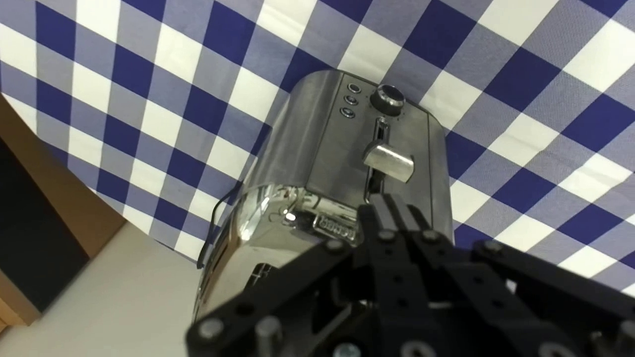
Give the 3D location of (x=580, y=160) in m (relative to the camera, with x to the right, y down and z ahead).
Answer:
(0.243, -0.017, 0.335)

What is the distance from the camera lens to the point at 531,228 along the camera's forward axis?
38.8 centimetres

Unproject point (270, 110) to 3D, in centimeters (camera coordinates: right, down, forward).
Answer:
(-4.5, -7.0, 36.7)

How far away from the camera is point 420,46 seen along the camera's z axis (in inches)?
12.02

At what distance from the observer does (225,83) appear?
1.180 feet

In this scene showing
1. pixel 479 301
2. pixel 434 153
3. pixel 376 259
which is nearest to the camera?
pixel 479 301

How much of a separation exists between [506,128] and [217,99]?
0.279 metres

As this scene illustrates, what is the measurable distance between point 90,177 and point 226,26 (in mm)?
292

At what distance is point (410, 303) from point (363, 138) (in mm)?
180

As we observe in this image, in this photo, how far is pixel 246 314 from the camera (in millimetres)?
89

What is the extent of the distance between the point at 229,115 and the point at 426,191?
0.227m

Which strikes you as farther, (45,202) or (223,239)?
(45,202)

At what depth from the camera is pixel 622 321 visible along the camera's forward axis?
9.2 cm

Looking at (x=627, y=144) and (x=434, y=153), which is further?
(x=627, y=144)

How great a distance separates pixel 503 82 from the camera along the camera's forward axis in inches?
12.16

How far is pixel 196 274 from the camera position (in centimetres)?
87.1

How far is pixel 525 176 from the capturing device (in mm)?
355

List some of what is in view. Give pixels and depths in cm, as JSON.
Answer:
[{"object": "silver lever", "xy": [389, 162], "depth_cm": 21.5}, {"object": "round knob", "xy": [388, 100], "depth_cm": 28.4}]
